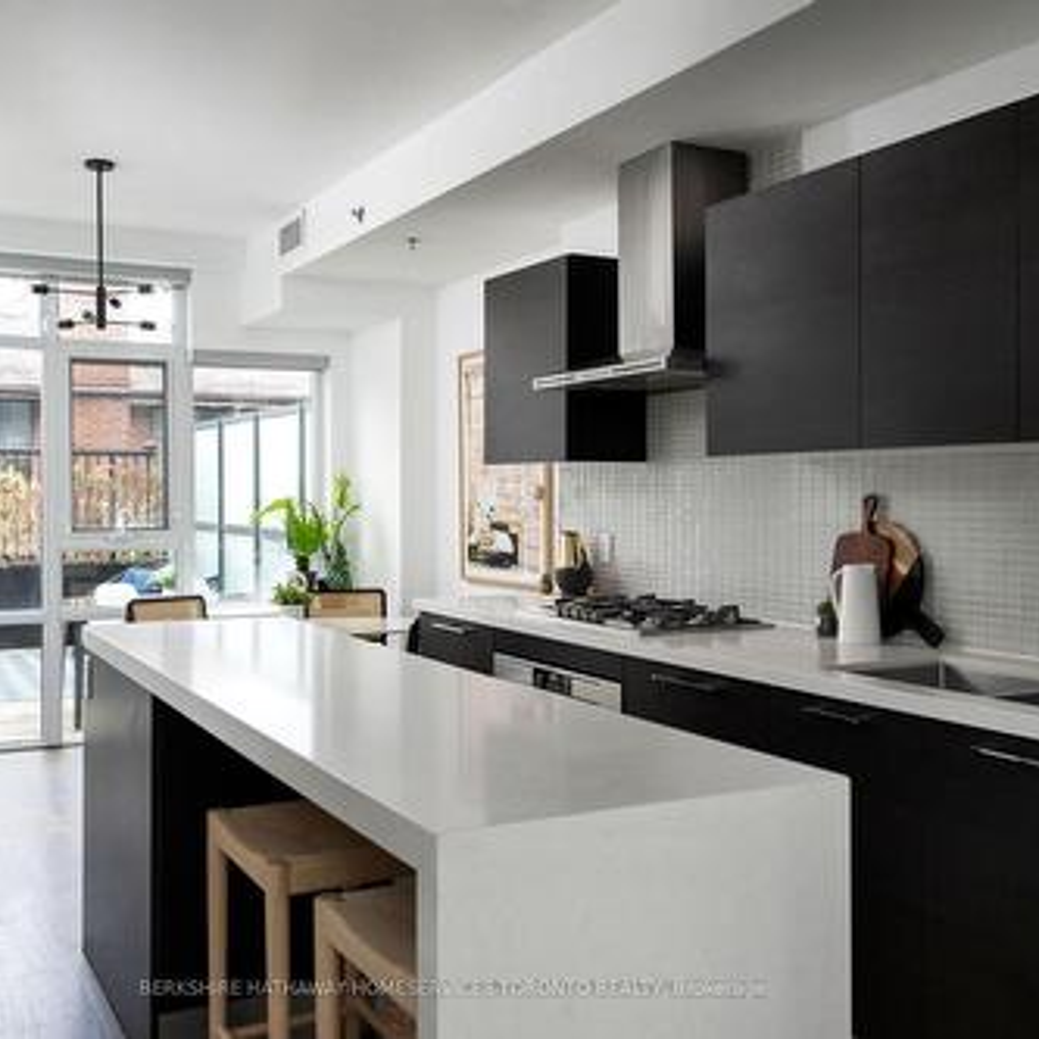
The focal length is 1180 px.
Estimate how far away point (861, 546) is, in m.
3.719
